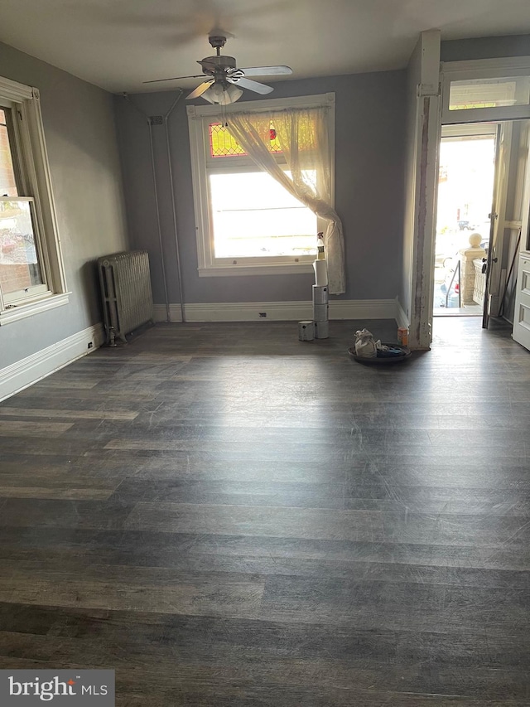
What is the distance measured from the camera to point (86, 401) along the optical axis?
394 centimetres

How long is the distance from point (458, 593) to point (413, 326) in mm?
3351

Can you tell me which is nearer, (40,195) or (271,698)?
(271,698)

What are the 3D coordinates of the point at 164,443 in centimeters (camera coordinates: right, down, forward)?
(-64, 57, 319)

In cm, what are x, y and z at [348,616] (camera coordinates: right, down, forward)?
(29, 93, 178)

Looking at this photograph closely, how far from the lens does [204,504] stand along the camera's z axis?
2500 millimetres

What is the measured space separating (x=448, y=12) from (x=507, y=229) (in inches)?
100

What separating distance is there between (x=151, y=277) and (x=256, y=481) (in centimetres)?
440

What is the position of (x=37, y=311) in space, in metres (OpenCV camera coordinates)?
(-2.03, -0.38, 4.49)

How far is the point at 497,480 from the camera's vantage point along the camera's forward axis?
260 centimetres

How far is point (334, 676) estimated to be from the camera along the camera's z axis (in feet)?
5.09

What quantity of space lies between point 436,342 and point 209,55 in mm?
3506

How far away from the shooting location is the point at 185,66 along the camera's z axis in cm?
496

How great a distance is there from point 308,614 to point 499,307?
5132 millimetres

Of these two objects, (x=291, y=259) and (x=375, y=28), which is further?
(x=291, y=259)

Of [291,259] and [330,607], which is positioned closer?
[330,607]

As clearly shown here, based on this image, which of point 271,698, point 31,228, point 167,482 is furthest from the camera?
point 31,228

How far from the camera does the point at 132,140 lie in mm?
6109

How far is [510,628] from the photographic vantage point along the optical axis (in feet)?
5.55

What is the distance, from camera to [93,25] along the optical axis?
3.80 metres

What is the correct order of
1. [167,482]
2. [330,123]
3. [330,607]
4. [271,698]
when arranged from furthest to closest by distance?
[330,123] > [167,482] > [330,607] > [271,698]

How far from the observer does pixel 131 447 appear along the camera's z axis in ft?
10.4

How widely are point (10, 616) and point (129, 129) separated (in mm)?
5641
